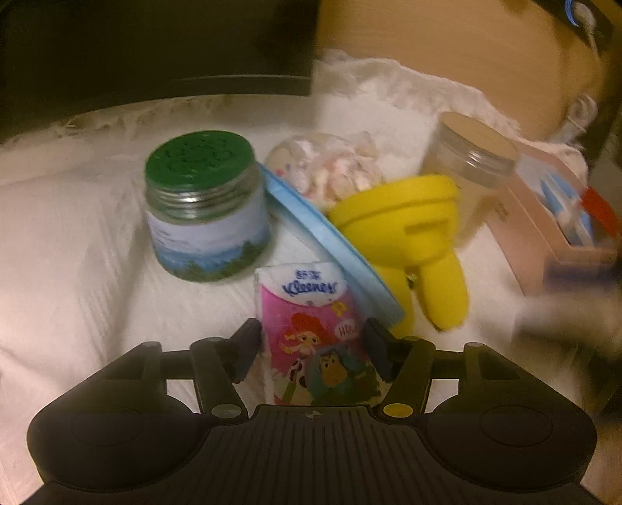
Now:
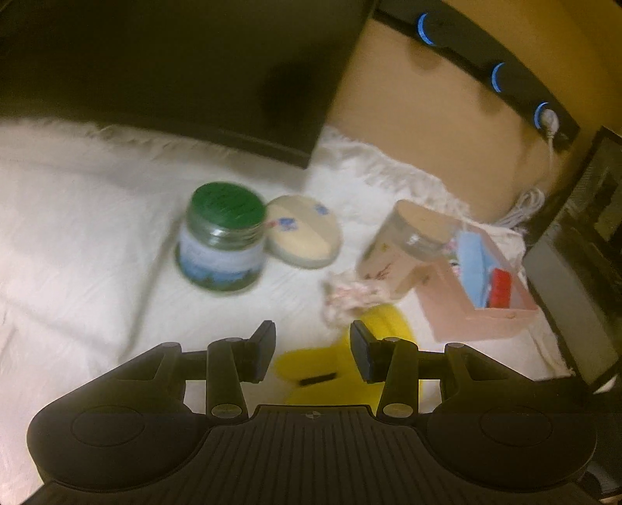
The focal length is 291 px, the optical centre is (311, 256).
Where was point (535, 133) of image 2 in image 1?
[570, 32]
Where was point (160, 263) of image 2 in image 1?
[137, 259]
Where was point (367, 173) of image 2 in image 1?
[392, 94]
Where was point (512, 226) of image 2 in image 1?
[568, 142]
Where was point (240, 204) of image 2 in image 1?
[214, 152]
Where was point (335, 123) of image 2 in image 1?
[339, 46]
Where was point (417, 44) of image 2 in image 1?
out of view
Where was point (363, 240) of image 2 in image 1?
[405, 176]
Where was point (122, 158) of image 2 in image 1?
[94, 148]
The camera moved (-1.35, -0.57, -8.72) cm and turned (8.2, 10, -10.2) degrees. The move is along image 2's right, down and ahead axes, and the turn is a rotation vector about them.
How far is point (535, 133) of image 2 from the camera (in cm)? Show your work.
Match in image 1: (570, 32)
Lens distortion: too large to triangulate
Depth by eye ~ 41.9 cm
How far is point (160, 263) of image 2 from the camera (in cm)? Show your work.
Match in image 1: (137, 259)
Lens distortion: too large to triangulate
Depth by eye ~ 24.0 cm
